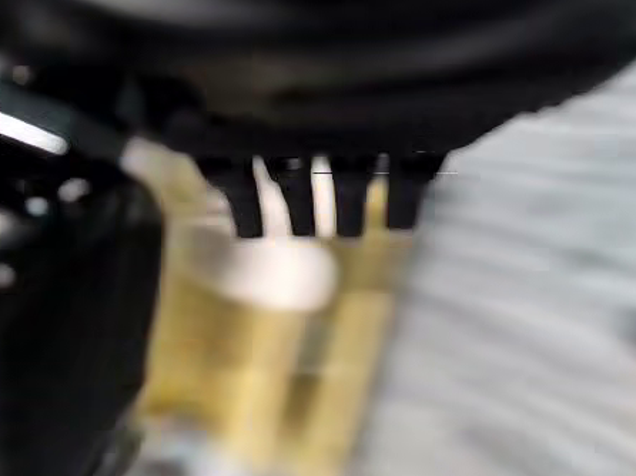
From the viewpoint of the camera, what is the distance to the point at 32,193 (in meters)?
0.07

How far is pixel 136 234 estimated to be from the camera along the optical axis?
0.08m

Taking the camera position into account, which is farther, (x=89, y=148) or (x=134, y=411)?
(x=134, y=411)

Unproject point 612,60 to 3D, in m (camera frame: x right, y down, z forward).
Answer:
(0.036, -0.022, 0.051)

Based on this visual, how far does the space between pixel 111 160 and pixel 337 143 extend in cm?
3.6

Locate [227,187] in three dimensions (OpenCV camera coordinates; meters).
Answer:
(-0.022, -0.013, 0.108)

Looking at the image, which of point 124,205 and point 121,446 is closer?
point 124,205

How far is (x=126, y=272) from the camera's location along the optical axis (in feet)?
0.26

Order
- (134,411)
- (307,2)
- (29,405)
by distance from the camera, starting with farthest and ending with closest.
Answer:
(134,411) > (29,405) > (307,2)

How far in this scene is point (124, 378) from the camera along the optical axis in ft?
0.29

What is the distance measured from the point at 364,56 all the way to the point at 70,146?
1.76 inches

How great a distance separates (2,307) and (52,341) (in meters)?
0.01

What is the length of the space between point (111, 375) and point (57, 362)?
1.3 centimetres

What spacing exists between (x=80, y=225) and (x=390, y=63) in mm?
52

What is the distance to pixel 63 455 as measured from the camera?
84mm

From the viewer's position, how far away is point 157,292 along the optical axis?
9.3 cm

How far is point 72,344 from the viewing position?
0.07 meters

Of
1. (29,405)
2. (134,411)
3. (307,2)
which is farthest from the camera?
(134,411)

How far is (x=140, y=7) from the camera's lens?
49 millimetres

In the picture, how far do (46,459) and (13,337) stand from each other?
31 millimetres

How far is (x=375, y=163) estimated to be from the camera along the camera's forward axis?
10.1 centimetres

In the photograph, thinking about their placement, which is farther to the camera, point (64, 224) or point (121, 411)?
point (121, 411)

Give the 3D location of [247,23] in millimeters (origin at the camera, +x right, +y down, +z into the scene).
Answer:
(-8, -24, 49)
